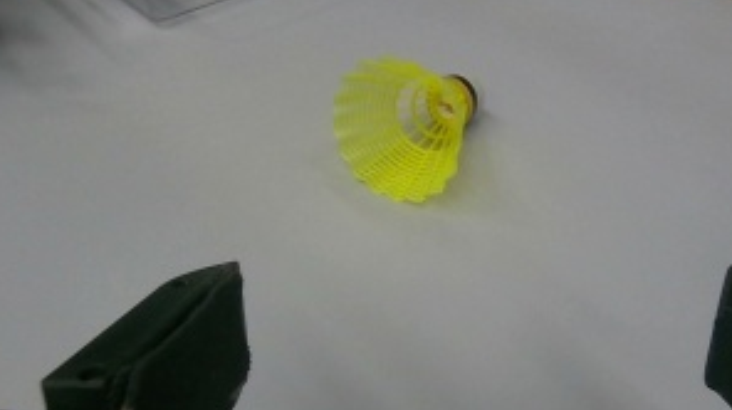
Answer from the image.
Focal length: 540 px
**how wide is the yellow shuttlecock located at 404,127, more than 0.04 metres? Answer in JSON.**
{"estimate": true}

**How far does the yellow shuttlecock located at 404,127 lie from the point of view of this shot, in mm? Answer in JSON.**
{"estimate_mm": 264}

